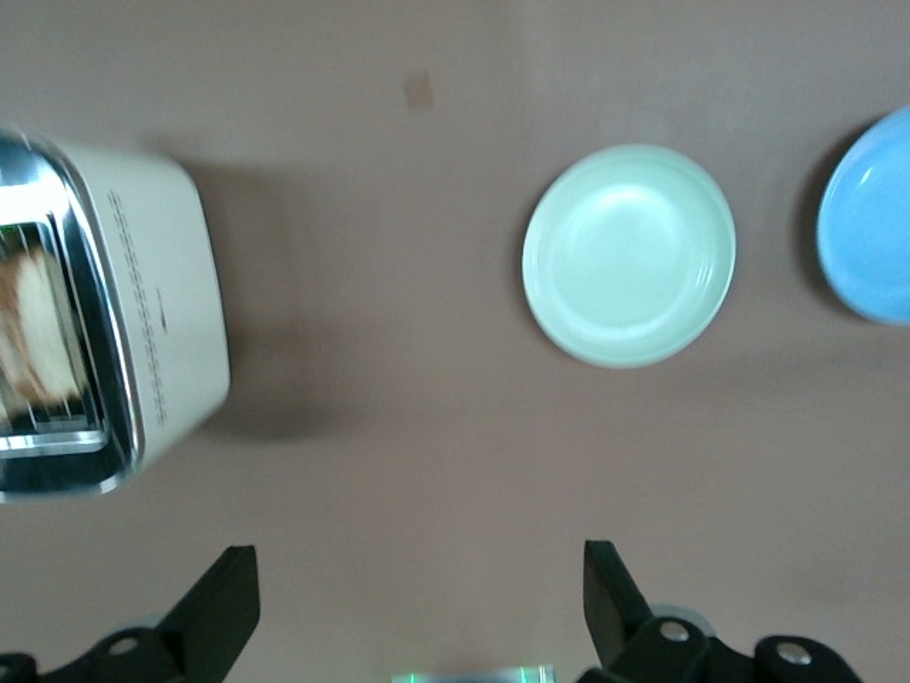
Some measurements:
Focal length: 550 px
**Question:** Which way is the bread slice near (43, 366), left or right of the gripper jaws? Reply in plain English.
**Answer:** In this image, the bread slice near (43, 366) sits on the gripper's left.

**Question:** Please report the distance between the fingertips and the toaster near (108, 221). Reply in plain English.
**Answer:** From the fingertips, the distance to the toaster near (108, 221) comes to 33.5cm.

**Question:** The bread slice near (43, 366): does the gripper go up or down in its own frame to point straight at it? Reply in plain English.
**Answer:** To aim directly at the bread slice near (43, 366), the end effector must shift, in its own frame, up.

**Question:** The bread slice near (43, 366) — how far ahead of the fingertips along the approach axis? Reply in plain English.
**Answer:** The bread slice near (43, 366) lies ahead of the gripper tips, along the gripper axis, by 20.9cm.

